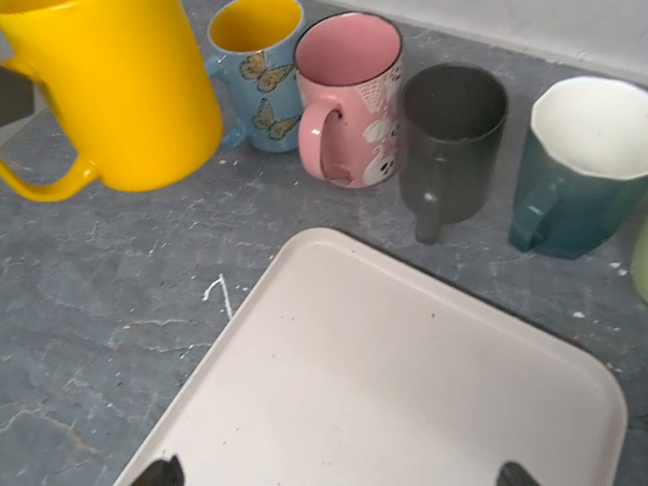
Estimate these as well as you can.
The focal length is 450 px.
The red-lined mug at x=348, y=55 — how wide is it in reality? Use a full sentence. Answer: A grasp on the red-lined mug at x=348, y=55 requires a jaw opening of about 0.073 meters.
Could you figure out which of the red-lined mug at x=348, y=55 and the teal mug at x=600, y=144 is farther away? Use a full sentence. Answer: Between the red-lined mug at x=348, y=55 and the teal mug at x=600, y=144, the more distant from the lens is the red-lined mug.
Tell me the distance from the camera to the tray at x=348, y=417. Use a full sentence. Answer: Measured from the camera, the tray at x=348, y=417 is 0.314 meters away.
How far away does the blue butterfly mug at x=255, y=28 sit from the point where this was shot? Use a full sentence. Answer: From the viewpoint of this photo, the blue butterfly mug at x=255, y=28 is 0.426 meters away.
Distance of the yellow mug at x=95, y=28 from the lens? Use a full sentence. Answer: Along the camera's viewing axis, the yellow mug at x=95, y=28 is 0.189 meters out.
